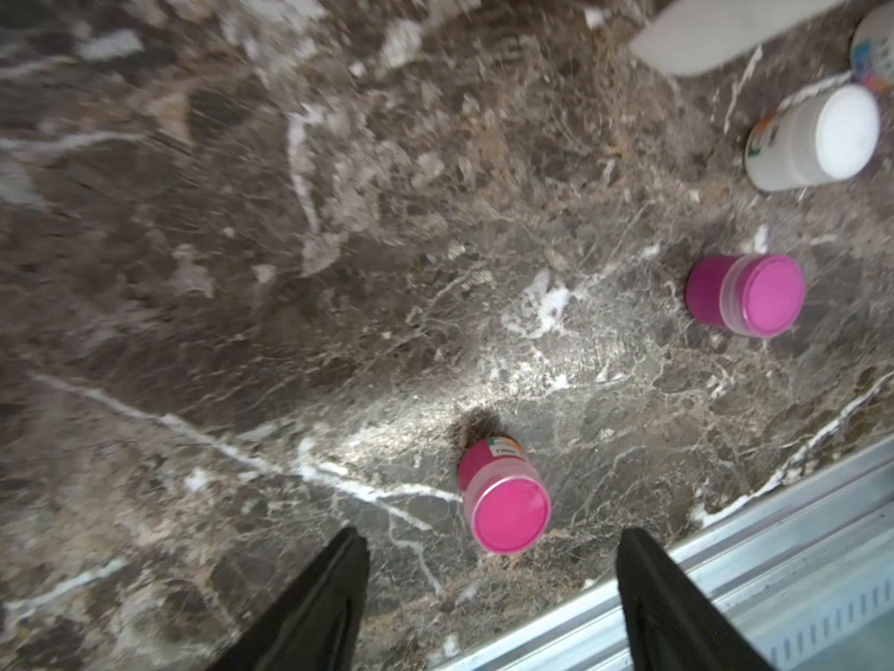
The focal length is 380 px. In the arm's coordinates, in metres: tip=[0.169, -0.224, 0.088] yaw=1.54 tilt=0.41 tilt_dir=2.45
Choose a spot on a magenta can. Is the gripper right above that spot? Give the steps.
Magenta can: at (507, 499)
Where the gripper would land: (448, 427)
Offset right in the picture ≈ 0.018 m
Offset up in the picture ≈ -0.016 m
Picture right, in the arm's axes = (cos(yaw), sin(yaw)) = (cos(1.54), sin(1.54)) = (0.031, 1.000)
Picture up, in the arm's axes = (-sin(yaw), cos(yaw)) = (-1.000, 0.031)
Move = offset right × picture right + offset up × picture up = 0.018 × (0.031, 1.000) + (-0.016) × (-1.000, 0.031) = (0.017, 0.018) m
Goal = tip + move = (0.169, -0.224) + (0.017, 0.018) = (0.186, -0.206) m
Distance to move = √(0.017² + 0.018²) = 0.025 m
Lined up (within 0.02 m)? 0.025 ≥ 0.02, so no
